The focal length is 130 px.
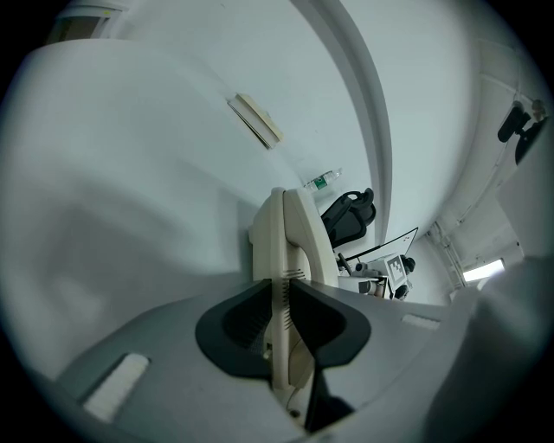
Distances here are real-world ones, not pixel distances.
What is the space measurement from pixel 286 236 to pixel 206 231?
0.08 metres

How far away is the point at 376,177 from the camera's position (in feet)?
3.93

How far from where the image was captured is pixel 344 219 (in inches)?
43.27

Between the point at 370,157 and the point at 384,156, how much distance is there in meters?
0.14

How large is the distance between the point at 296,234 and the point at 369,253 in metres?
1.84

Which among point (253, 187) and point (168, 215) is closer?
point (168, 215)

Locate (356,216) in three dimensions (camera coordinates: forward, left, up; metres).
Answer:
(1.021, -0.657, 0.025)

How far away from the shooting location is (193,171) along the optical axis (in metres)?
0.14

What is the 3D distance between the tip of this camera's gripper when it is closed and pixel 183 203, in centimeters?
12.5

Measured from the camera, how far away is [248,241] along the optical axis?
0.18 m

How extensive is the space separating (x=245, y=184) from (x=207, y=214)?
0.11m

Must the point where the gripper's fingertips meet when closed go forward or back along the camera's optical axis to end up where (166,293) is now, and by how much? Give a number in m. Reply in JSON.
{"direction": "back", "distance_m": 0.039}

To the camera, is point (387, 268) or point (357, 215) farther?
point (357, 215)

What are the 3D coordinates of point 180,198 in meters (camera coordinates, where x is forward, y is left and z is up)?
(0.113, 0.100, 0.021)

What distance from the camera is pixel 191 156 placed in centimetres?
14.5

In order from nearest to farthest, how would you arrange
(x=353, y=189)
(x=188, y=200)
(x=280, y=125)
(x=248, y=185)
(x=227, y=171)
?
1. (x=188, y=200)
2. (x=227, y=171)
3. (x=248, y=185)
4. (x=280, y=125)
5. (x=353, y=189)

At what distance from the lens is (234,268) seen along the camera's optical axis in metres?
0.14

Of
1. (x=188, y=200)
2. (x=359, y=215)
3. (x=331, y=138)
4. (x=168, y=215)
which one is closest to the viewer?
(x=168, y=215)

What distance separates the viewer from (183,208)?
0.11 metres

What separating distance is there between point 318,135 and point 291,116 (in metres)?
0.24

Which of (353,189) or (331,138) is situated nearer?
(331,138)

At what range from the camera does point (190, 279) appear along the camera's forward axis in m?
0.09

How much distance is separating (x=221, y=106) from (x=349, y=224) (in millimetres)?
1151

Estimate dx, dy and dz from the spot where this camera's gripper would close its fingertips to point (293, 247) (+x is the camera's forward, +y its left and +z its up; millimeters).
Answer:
(10, -5, 28)

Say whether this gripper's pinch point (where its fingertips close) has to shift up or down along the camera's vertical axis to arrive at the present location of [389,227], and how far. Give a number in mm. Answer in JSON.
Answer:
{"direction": "down", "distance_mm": 88}

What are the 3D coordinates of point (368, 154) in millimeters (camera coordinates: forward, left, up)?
(979, -808, 593)

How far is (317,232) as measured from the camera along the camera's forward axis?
114 mm
